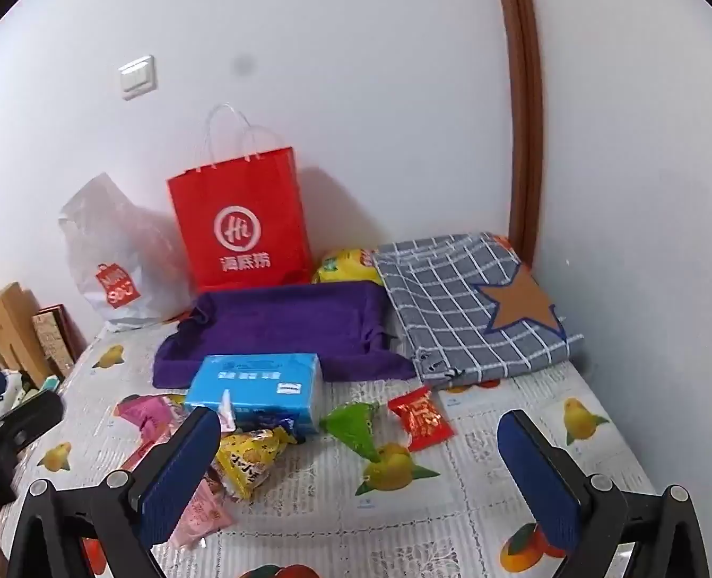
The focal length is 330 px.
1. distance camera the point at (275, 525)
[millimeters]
About 245 mm
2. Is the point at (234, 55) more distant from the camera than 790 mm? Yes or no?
No
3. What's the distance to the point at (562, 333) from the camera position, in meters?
About 0.405 m
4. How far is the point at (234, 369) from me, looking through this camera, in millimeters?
About 365 mm
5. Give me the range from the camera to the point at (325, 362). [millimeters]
About 410 mm
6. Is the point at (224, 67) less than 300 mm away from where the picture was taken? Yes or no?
No
